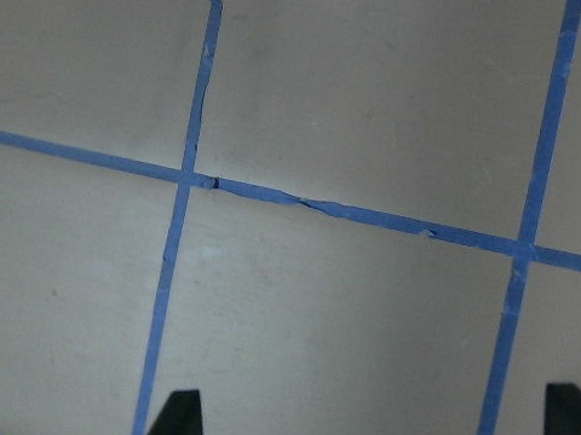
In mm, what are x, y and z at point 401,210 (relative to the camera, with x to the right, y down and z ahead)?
(73, -4, 369)

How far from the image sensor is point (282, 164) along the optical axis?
15.56 inches

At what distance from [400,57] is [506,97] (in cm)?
7.4

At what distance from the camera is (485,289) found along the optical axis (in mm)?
353

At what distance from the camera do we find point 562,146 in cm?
33.6

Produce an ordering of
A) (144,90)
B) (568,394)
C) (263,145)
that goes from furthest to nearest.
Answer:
(144,90)
(263,145)
(568,394)

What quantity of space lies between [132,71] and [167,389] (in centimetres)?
24.0

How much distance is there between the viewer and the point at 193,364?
1.381 ft

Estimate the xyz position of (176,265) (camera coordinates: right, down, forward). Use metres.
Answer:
(-0.084, 0.035, 0.424)

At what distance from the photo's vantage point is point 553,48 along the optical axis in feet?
1.103

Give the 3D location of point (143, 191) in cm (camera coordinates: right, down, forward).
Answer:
(-11.0, -2.0, 43.2)

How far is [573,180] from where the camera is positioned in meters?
0.334

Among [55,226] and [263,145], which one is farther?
[55,226]

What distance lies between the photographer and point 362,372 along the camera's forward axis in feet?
1.247

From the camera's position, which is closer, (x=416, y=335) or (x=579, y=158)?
(x=579, y=158)

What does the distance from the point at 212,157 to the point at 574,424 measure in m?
0.325

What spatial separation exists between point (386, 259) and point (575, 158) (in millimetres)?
134

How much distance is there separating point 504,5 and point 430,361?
0.769ft

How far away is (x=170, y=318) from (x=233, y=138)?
0.141 metres

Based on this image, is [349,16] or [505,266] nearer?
[505,266]

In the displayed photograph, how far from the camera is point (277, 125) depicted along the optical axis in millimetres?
396

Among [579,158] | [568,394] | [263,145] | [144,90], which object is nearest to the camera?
[568,394]

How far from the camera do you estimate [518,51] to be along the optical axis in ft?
1.125
